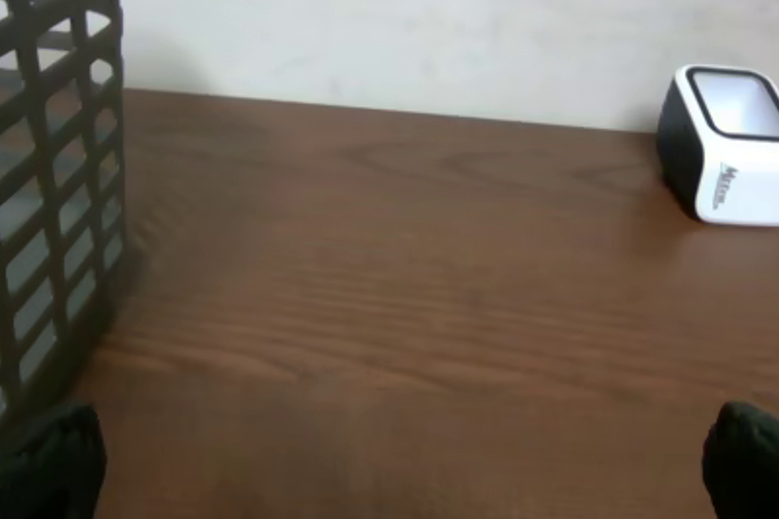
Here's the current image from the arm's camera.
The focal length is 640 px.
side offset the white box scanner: right: 9.6 inches
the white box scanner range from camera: 18.0 inches
